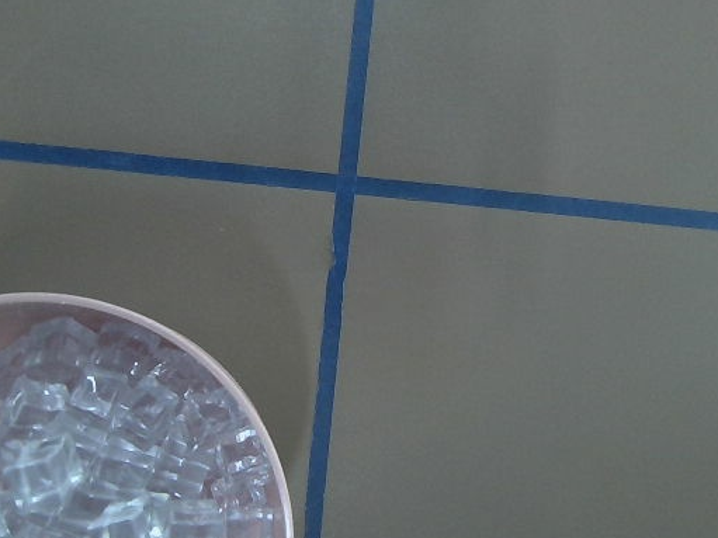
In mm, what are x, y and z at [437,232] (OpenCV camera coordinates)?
(43, -20, 355)

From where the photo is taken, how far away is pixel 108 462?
291 mm

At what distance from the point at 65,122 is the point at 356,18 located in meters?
0.165

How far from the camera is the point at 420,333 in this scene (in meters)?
0.356

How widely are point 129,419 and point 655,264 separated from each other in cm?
28.5

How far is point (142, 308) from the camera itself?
1.145ft

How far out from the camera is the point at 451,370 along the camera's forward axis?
1.171 ft

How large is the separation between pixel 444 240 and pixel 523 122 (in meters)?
0.077

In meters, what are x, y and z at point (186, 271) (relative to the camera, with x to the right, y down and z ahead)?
(-0.093, 0.002, 0.350)

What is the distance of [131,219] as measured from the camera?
348 millimetres

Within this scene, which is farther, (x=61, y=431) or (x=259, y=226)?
(x=259, y=226)

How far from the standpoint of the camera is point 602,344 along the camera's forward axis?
0.360 meters

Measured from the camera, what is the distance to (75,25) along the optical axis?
0.345 meters

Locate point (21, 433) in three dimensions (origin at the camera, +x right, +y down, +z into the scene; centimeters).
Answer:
(-15.4, 7.5, 29.5)

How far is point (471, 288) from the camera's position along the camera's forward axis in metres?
0.356

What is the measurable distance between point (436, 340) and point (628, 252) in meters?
0.117

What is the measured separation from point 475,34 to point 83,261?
0.244 meters

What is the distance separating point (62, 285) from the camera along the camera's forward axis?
34.7cm

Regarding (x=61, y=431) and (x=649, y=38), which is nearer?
(x=61, y=431)

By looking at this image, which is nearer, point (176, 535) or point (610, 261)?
point (176, 535)

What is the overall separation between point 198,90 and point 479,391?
0.732 feet
